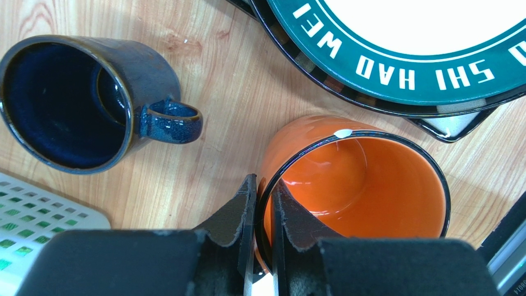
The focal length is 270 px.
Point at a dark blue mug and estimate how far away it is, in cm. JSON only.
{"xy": [74, 101], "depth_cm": 15.7}
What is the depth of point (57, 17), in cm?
18.1
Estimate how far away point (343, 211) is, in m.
0.19
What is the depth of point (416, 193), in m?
0.14
